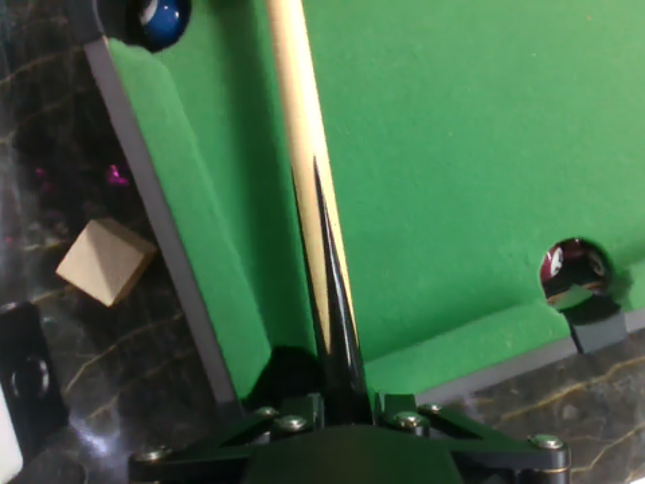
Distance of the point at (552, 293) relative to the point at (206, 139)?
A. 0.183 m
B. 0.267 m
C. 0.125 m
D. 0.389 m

A.

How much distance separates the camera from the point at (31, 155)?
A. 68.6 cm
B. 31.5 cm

B.

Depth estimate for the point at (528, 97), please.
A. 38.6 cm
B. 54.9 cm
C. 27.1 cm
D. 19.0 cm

C.

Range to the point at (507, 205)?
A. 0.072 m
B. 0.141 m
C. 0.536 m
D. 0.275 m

D.

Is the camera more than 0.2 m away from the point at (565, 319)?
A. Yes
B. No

A.

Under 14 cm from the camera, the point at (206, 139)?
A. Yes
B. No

B.

